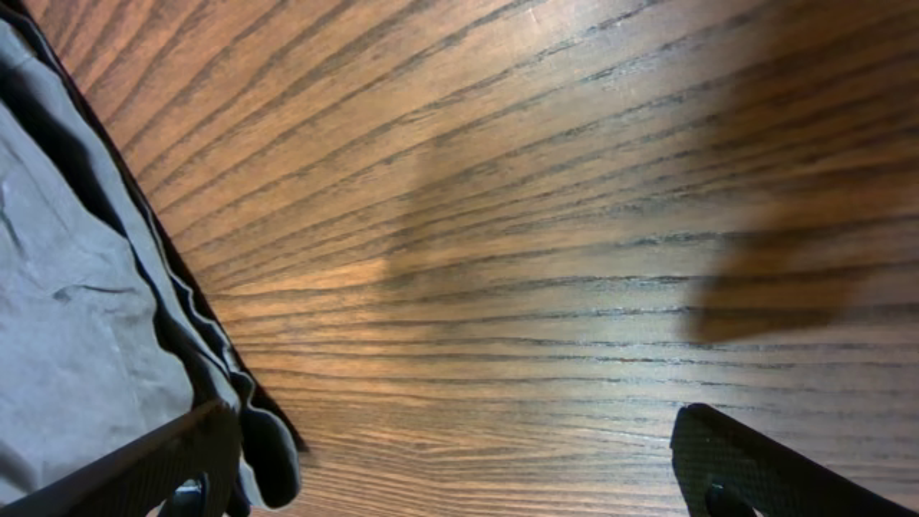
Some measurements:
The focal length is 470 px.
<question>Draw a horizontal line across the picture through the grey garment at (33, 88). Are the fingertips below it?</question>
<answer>Yes.</answer>
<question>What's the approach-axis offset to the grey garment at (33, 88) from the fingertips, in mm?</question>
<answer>Roughly 97 mm.</answer>
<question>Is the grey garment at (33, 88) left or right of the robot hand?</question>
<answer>From what I can see, left.</answer>
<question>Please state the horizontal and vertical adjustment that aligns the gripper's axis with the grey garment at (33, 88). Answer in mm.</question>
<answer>Move 147 mm left and 58 mm up.</answer>
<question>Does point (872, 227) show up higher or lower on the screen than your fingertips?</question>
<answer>Point (872, 227) is higher in the camera image.</answer>
